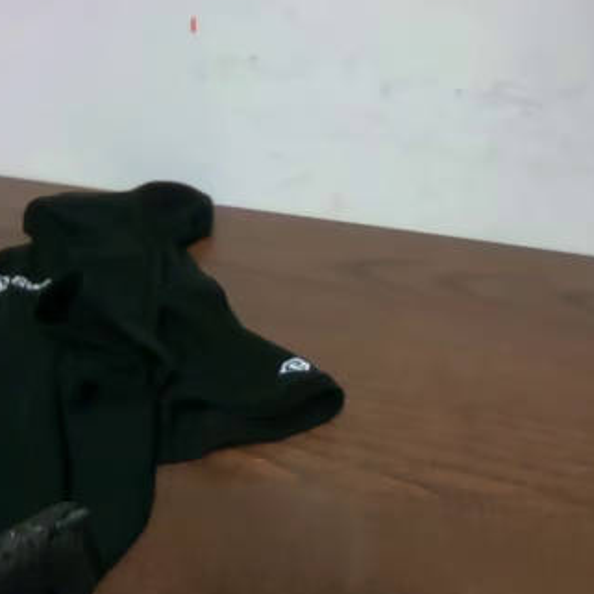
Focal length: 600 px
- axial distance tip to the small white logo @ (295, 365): 0.25m
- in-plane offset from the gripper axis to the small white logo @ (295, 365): left by 0.06m; down by 0.12m
